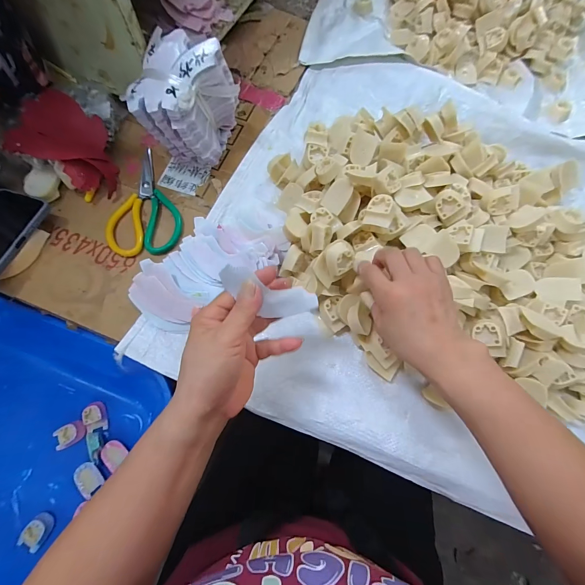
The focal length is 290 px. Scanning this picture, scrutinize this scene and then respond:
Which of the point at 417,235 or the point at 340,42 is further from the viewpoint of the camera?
the point at 340,42

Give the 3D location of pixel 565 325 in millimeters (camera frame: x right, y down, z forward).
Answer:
(338, 41, 362)

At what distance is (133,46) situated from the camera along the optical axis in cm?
38.5

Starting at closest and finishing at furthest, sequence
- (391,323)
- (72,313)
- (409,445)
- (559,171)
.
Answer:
(391,323)
(409,445)
(72,313)
(559,171)

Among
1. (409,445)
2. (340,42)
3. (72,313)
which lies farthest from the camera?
(340,42)

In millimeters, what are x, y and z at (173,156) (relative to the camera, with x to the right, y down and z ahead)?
(-196, -224, 484)

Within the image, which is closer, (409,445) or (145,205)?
(409,445)

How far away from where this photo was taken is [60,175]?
1.395ft

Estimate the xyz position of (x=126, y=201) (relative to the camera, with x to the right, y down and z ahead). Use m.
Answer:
(-0.255, -0.139, 0.449)

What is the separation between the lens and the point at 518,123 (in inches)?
19.57

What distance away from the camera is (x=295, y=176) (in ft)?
1.472

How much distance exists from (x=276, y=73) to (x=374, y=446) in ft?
2.144

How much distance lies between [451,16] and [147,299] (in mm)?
789

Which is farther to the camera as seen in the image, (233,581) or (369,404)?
(369,404)

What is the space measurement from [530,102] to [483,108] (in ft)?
0.454

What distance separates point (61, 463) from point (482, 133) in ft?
3.118

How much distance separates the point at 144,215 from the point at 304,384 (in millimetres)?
350

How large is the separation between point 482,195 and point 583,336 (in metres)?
0.217

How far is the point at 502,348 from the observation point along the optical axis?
14.16 inches

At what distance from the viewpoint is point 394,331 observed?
0.291 m

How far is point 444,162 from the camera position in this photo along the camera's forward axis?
425mm

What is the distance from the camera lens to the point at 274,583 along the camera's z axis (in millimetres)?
184

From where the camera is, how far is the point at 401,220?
1.332 feet
